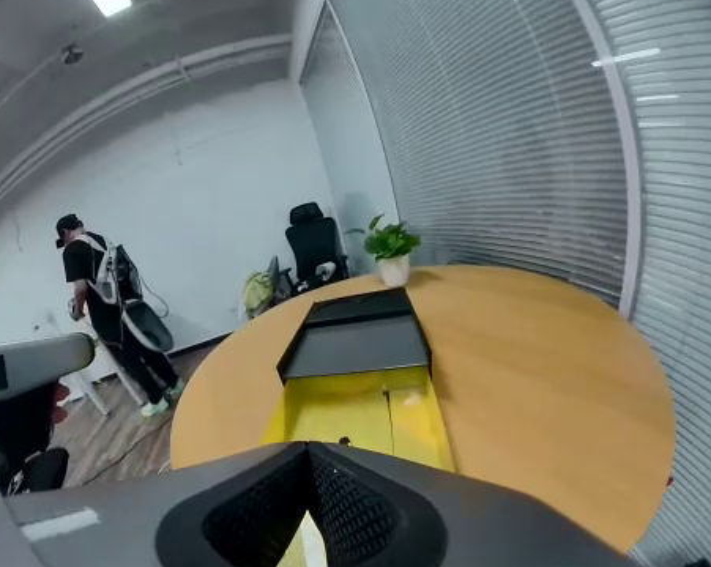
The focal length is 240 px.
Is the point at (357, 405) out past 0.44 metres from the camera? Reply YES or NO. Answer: NO
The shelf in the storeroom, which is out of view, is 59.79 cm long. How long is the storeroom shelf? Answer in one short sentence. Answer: The storeroom shelf is 59.79 cm long.
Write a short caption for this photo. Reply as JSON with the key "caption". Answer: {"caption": "A gripper reaching towards an open box in an office"}
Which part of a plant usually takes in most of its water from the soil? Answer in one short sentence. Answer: The roots usually take in most of a plant's water.
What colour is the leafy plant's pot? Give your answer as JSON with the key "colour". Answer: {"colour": "white"}
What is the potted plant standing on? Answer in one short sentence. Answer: It is standing on a round wooden-looking table.
